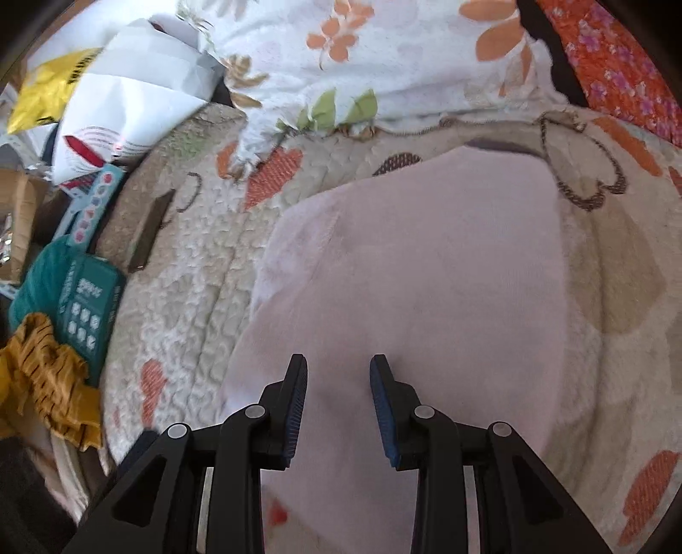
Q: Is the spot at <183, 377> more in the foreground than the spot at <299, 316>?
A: no
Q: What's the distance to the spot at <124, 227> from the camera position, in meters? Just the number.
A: 0.385
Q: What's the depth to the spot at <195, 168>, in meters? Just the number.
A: 0.390
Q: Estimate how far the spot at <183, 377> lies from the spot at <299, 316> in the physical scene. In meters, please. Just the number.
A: 0.176
